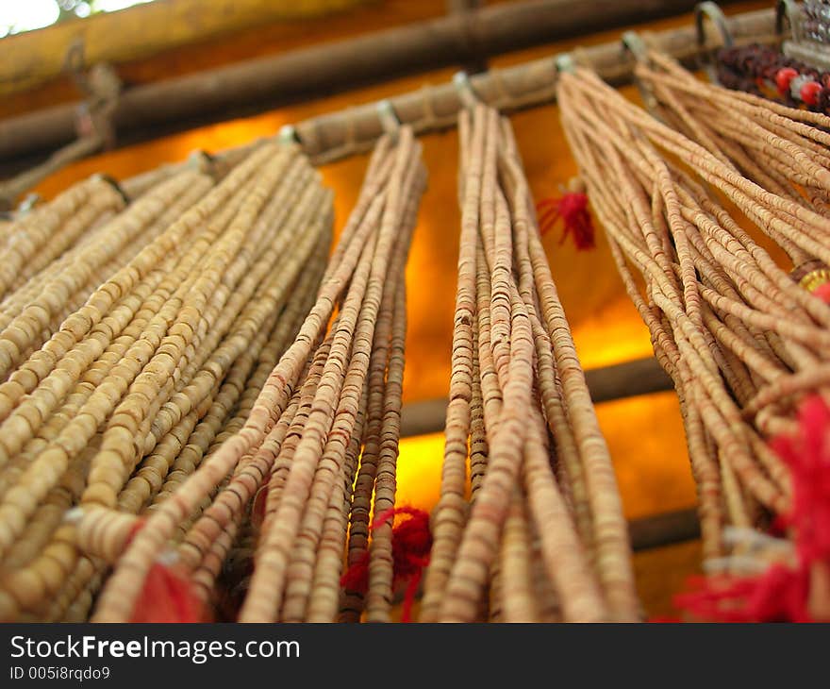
To grasp the red tassel at (402, 556), what opening width is needed? Use a full sentence.
The true width of the red tassel at (402, 556) is 2.3 centimetres.
To grasp the beaded tassel ornament at (519, 426), what opening width is needed? Use a full sentence.
The true width of the beaded tassel ornament at (519, 426) is 4.8 centimetres.
I'd like the distance from the camera to the beaded tassel ornament at (519, 426). Use a full sentence.
The camera is separated from the beaded tassel ornament at (519, 426) by 35.3 centimetres.
Determine the distance from the bamboo pole at (486, 90) to the red tassel at (402, 556). Use a full sentence.
The segment joining the bamboo pole at (486, 90) and the red tassel at (402, 556) has a length of 30.8 centimetres.
